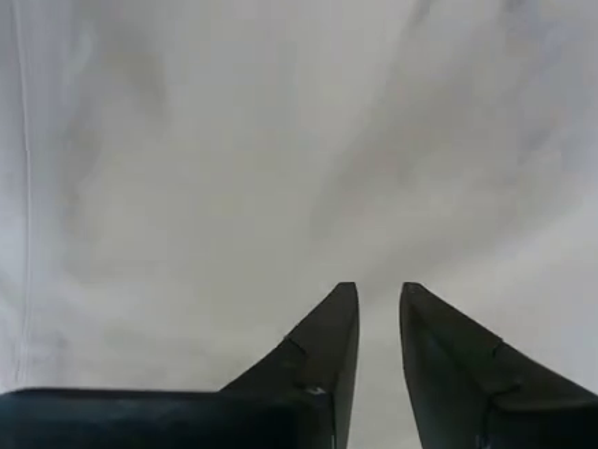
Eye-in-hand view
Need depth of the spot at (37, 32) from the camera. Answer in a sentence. The estimated depth of the spot at (37, 32) from the camera is 13.0 centimeters.
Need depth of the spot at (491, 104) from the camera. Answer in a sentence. The estimated depth of the spot at (491, 104) from the camera is 12.7 centimeters.
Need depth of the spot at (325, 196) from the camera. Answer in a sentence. The estimated depth of the spot at (325, 196) from the camera is 14.2 centimeters.
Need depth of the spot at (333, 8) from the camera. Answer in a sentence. The estimated depth of the spot at (333, 8) from the camera is 12.0 centimeters.
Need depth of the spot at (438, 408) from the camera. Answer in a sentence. The estimated depth of the spot at (438, 408) from the camera is 7.2 centimeters.
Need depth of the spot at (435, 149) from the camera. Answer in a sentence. The estimated depth of the spot at (435, 149) from the camera is 13.3 centimeters.
